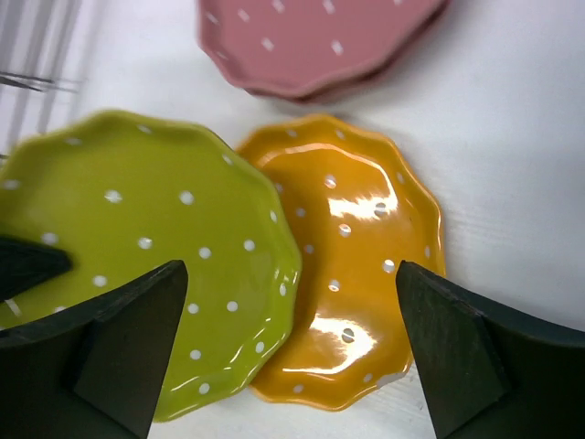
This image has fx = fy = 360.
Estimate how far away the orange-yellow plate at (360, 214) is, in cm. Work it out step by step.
True size ~ 17.8 cm
Edges: (337, 119), (352, 402)
Size in the image = sqrt((352 - 337)**2 + (402 - 119)**2) = 283 px
Depth = focal length * true size / size in the image = 360 * 17.8 / 283 = 22.6 cm
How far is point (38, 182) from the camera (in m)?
0.20
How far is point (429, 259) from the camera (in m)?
0.21
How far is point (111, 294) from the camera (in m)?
0.10
